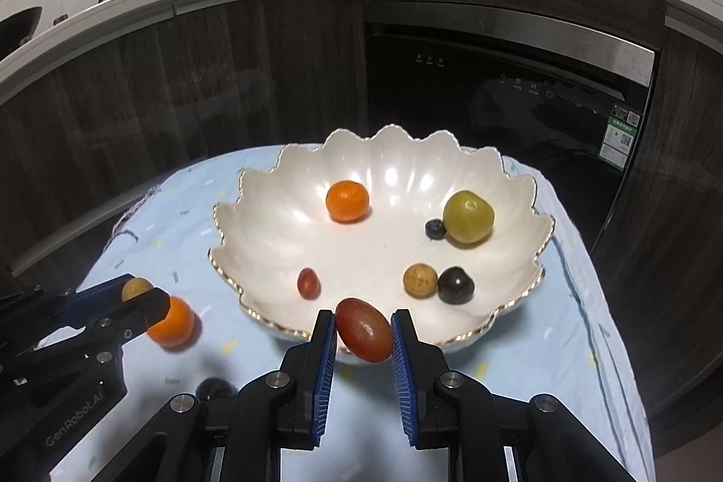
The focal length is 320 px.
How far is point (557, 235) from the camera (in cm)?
29.0
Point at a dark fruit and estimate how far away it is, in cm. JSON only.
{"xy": [214, 388], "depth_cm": 18.3}
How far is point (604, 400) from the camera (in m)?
0.159
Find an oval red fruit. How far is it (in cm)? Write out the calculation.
Position in the image: (363, 330)
Edges: (347, 347), (381, 313)
Apparent size = sqrt((381 - 347)^2 + (347 - 313)^2) = 48 px
Real size ≈ 1.7 cm
Distance = focal length * real size / apparent size = 320 * 1.7 / 48 = 11.3 cm
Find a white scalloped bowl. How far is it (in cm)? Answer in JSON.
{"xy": [254, 198], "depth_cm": 30.6}
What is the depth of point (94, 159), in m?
0.450
